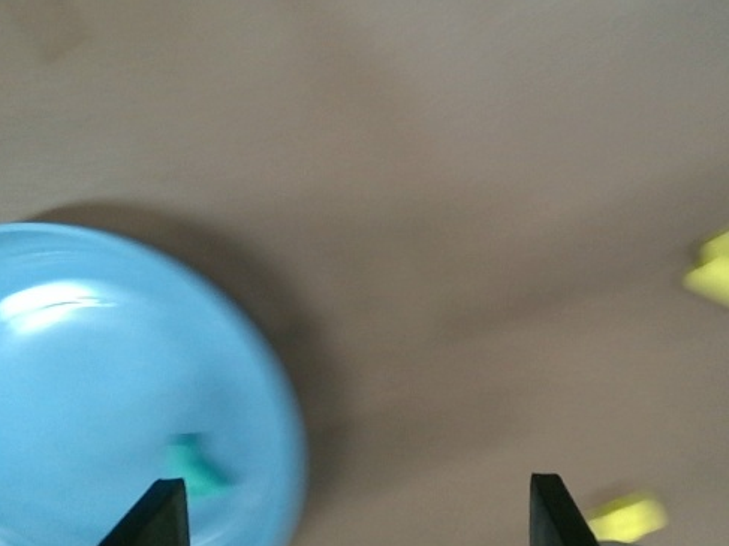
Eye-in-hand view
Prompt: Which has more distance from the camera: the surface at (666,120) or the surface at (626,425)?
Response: the surface at (626,425)

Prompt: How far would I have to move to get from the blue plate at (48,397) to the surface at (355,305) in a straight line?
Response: 14.9 cm

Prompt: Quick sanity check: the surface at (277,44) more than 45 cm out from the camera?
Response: no

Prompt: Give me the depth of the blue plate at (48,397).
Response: 27.3 cm

